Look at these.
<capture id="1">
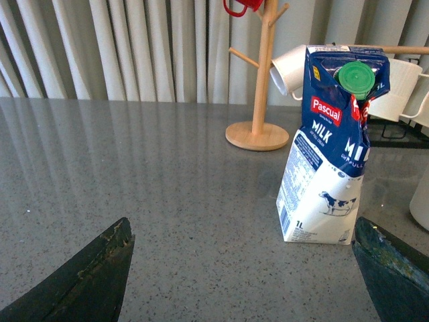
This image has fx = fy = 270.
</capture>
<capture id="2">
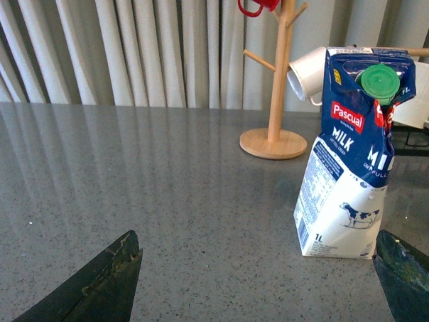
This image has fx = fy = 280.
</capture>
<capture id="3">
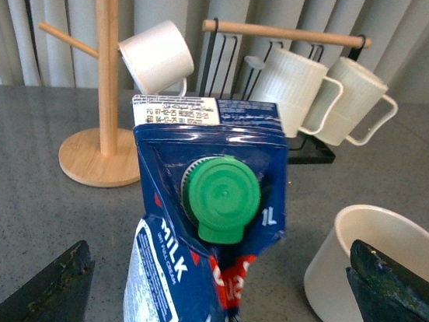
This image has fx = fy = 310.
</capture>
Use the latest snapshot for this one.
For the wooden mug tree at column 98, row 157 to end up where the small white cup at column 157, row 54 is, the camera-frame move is 8.4 centimeters to the right, 10.5 centimeters up and 7.3 centimeters back.
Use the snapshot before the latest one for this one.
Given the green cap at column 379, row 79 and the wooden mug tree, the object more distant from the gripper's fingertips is the wooden mug tree.
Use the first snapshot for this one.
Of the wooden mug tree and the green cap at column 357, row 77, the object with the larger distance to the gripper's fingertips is the wooden mug tree.
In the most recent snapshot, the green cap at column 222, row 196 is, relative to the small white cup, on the right.
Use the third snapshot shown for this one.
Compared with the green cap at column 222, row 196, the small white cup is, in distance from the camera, farther.
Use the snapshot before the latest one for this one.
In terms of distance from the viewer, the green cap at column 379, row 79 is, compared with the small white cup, closer.
